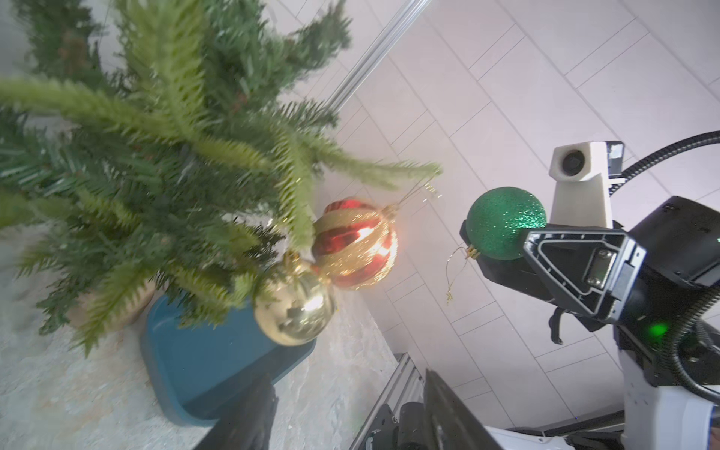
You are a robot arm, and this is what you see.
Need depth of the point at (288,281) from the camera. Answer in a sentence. Measured from the camera, the point at (288,281) is 15.9cm away.
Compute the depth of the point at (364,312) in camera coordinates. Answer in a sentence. The point at (364,312) appears at a camera distance of 69.5cm.
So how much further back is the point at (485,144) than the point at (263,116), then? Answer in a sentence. With the point at (263,116) set to zero depth, the point at (485,144) sits at 46.8cm.
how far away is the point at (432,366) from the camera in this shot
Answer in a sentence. Measured from the camera, the point at (432,366) is 74.5cm away.
